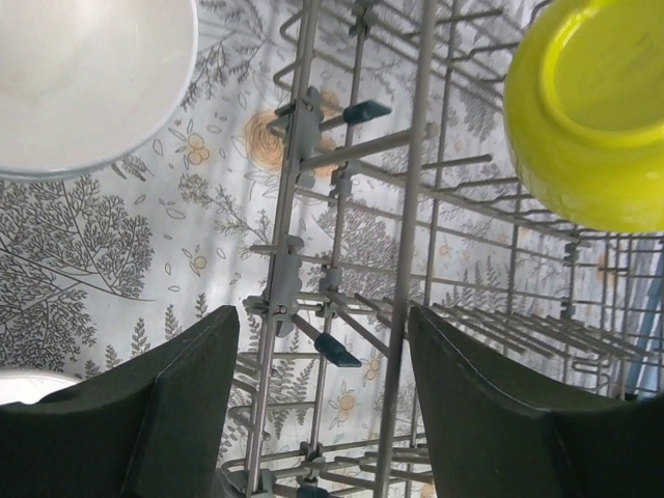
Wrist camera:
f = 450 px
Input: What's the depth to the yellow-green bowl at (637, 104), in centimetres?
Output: Estimated at 15.1 centimetres.
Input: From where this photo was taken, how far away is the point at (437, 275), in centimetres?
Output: Estimated at 39.2 centimetres.
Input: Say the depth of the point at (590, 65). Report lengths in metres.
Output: I'd say 0.162 metres.
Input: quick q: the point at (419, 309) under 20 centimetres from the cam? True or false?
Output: True.
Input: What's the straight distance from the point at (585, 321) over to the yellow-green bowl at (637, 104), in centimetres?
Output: Looks like 47.8 centimetres.
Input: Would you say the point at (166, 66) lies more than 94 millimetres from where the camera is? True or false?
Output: True.
